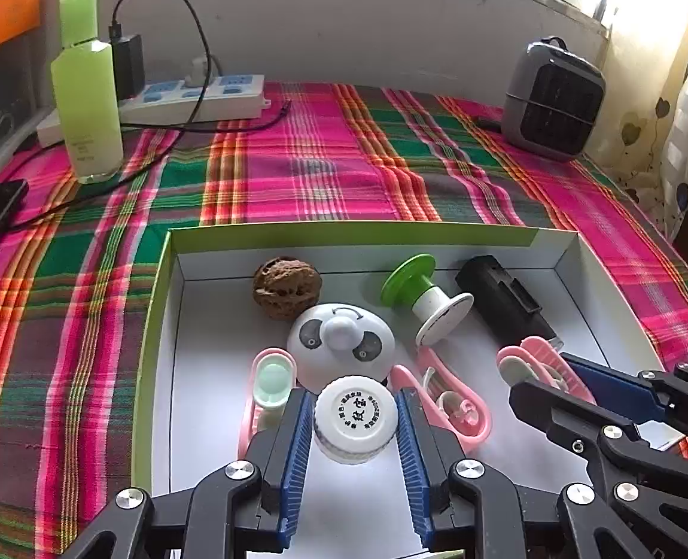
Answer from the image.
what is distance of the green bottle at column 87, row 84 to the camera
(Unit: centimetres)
Estimated at 18.5 cm.

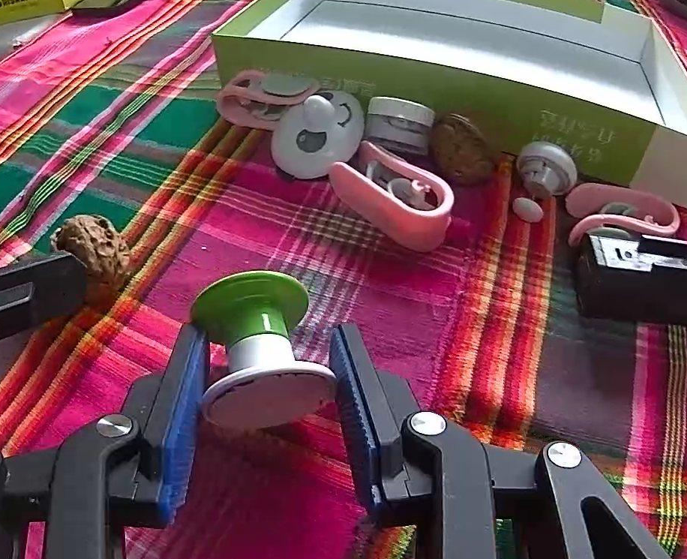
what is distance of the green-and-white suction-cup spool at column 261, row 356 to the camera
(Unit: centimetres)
Estimated at 10.5 cm.

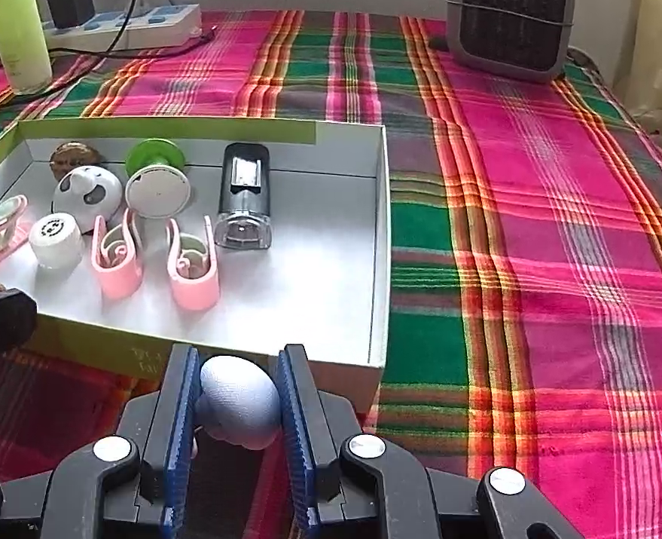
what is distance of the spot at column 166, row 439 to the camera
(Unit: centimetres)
Estimated at 7.9 cm.

